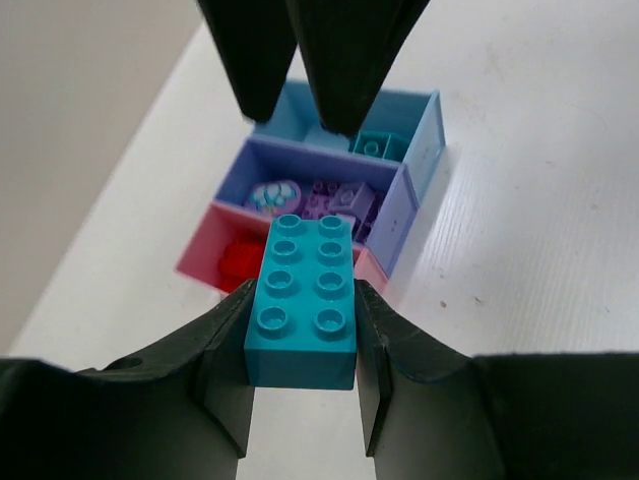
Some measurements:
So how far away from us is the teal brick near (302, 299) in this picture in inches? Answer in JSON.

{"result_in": 4.9}

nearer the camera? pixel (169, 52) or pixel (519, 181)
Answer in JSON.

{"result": "pixel (519, 181)"}

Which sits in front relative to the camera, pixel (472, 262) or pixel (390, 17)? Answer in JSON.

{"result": "pixel (390, 17)"}

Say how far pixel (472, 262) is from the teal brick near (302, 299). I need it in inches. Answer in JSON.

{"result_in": 9.8}

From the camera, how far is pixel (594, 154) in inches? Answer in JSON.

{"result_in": 13.2}

